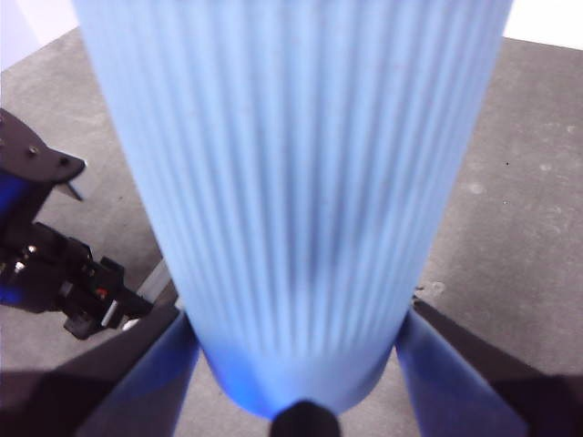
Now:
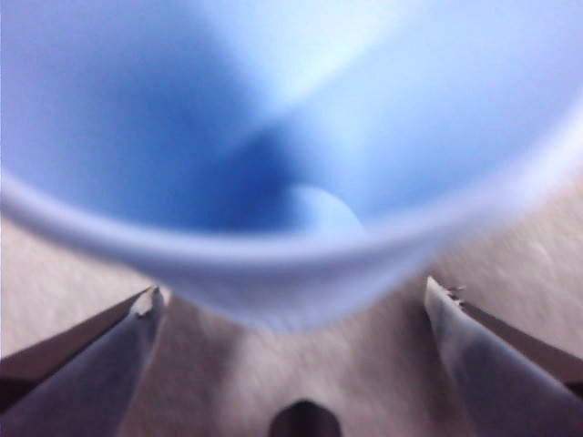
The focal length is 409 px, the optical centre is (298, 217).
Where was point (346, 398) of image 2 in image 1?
[394, 367]
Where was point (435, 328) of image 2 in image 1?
on the gripper
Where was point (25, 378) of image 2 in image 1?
on the gripper
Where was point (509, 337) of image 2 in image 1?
on the gripper
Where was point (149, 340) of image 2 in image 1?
on the gripper
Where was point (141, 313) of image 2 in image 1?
on the gripper
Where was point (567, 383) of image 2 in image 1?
on the gripper
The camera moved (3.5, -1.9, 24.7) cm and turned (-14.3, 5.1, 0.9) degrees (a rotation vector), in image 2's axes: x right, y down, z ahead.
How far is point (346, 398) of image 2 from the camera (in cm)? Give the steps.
Same point in image 1: (394, 367)
Lens distortion: small
Without the rotation = (394, 367) rotated by (14.3, -5.1, -0.9) degrees = (353, 256)
Disparity in y = 256 − 398 = -142 px
Pixels from centre = 256 − 217 = 39 px
Depth = (focal length × move down − pixels from centre × move ahead) ÷ disparity = (409 × (-1.9) − 39 × 24.7) ÷ (-142) = (-777.1 − 963.3) ÷ (-142) = -1740.4 ÷ (-142) = 12.3 cm
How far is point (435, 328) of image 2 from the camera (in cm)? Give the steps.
Same point in image 1: it moves with the camera, so can't triangulate
Depth by eye ≈ 12.1 cm
